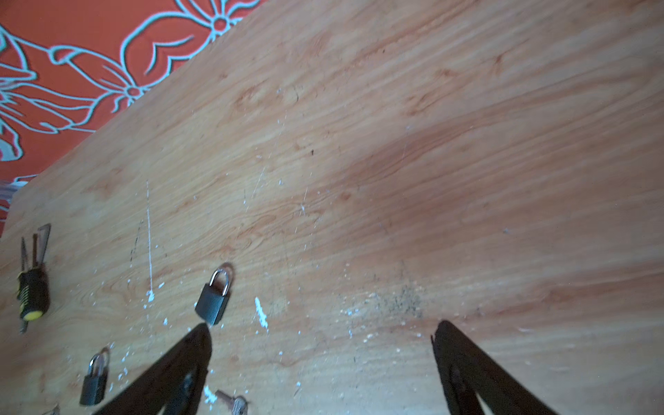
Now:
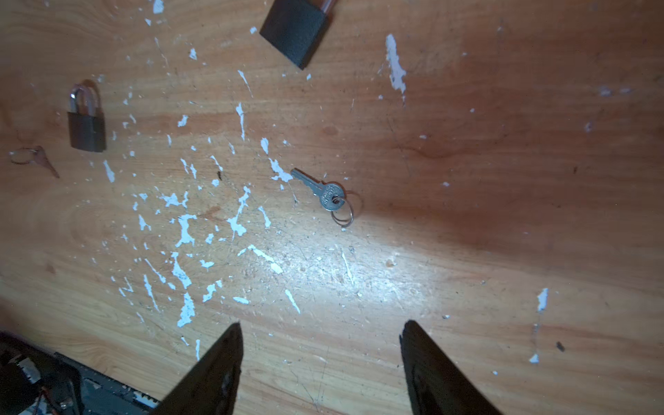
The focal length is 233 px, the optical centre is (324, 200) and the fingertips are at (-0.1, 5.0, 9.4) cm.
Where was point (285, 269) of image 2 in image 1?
out of view
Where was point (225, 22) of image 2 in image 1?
[182, 301]
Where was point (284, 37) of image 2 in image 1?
[205, 309]
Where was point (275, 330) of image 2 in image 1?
out of view
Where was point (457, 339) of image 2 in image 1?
out of view
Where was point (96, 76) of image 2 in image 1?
[110, 344]
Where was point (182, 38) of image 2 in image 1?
[161, 313]
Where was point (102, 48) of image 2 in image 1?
[117, 325]
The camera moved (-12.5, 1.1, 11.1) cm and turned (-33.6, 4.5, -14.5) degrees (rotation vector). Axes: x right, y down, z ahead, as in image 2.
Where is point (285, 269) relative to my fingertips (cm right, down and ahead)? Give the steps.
In image 1: out of view, so can't triangulate
Estimated depth ~ 17.0 cm
Right of the camera ~ -2.8 cm
Down from the camera ~ 4.7 cm
From the fingertips = (right, down, depth) - fingertips = (-2.8, 4.7, 17.0) - (-0.1, 5.0, 9.4) = (-2.7, -0.3, 7.6) cm
Between the fingers? no
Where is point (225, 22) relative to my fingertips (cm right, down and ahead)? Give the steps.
In image 1: (182, 301)
Lens distortion: small, but non-square pixels can throw off triangulation
Estimated depth ~ 15.2 cm
Right of the camera ~ -6.5 cm
Down from the camera ~ -10.9 cm
From the fingertips = (right, down, depth) - fingertips = (-6.5, -10.9, 15.2) - (-0.1, 5.0, 9.4) = (-6.4, -15.9, 5.8) cm
Between the fingers? no
